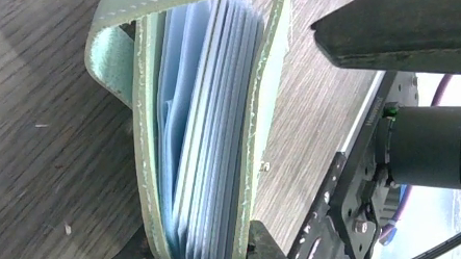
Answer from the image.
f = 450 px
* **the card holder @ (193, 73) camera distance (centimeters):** 11.1
